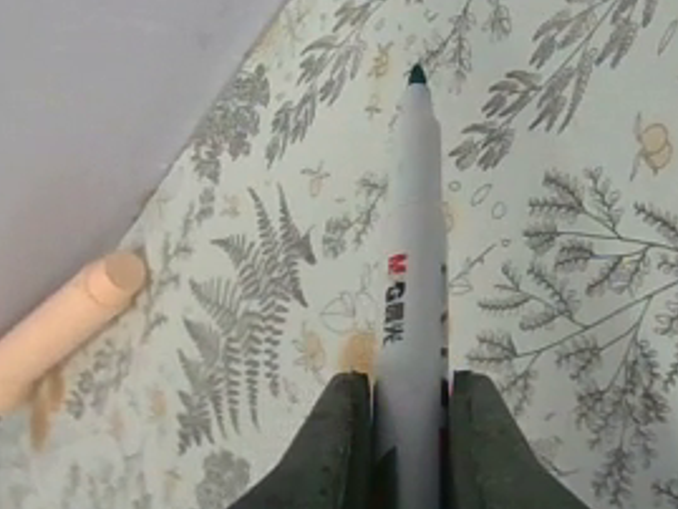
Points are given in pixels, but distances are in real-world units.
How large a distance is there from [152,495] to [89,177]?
176mm

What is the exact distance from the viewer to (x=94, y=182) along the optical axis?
617 millimetres

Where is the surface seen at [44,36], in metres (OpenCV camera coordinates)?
(-0.133, -0.099, 0.507)

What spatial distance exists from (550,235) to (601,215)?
0.073 feet

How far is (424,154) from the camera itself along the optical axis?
0.174 metres

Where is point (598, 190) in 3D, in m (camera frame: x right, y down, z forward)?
(0.079, -0.019, 0.327)

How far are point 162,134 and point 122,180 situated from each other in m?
0.046

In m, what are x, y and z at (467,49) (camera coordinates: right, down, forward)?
(0.046, -0.073, 0.386)

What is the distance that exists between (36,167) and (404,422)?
0.501m

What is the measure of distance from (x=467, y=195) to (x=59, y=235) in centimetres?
34.2

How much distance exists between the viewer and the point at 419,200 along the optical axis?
16.4cm

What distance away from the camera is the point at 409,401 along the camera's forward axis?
12.7 cm

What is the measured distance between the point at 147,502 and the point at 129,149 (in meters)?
0.189

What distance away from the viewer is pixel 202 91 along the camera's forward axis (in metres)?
0.561

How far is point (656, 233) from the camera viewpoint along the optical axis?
307mm

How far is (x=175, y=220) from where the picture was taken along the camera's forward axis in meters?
0.583

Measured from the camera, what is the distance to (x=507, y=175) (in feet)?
1.194

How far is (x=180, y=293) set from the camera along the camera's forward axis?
1.877ft
